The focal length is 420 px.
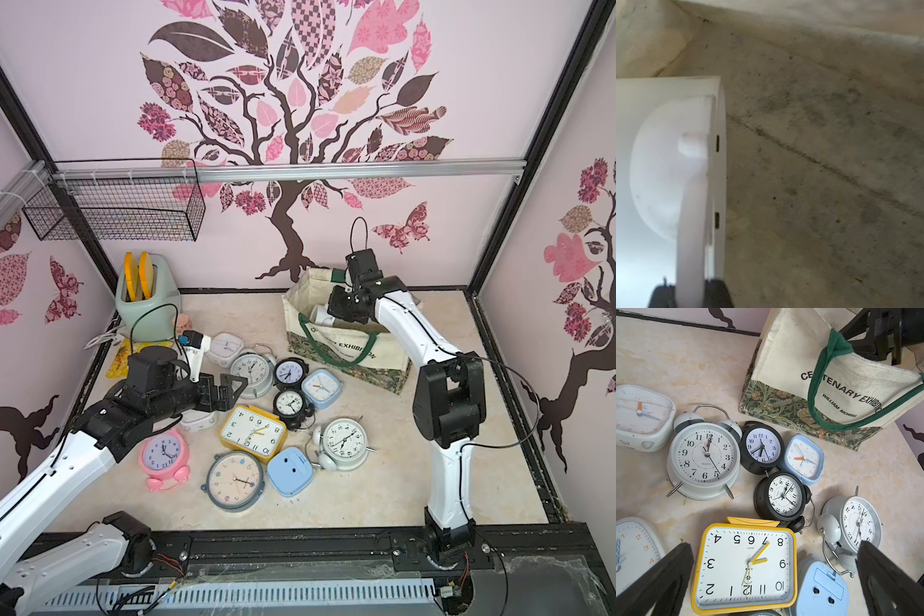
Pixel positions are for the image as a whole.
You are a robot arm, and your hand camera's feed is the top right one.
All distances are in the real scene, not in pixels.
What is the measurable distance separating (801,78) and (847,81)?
0.087ft

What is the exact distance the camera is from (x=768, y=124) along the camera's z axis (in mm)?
267

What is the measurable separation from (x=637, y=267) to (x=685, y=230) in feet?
0.087

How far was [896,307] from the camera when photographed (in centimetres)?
25.9

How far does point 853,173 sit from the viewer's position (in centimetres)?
25.6

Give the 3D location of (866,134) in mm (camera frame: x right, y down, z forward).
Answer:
(52, -13, 253)

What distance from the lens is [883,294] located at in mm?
261

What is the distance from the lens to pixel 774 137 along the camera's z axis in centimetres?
26.7

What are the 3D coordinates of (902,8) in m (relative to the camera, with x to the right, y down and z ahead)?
(0.029, -0.031, 0.095)

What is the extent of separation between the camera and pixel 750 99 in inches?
10.58

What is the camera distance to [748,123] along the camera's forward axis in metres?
0.270

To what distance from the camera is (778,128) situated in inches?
10.45

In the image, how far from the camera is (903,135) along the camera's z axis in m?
0.247

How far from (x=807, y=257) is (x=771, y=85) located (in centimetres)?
9.7

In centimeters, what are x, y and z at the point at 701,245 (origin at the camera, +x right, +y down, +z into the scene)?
(-1.5, 1.7, 9.0)
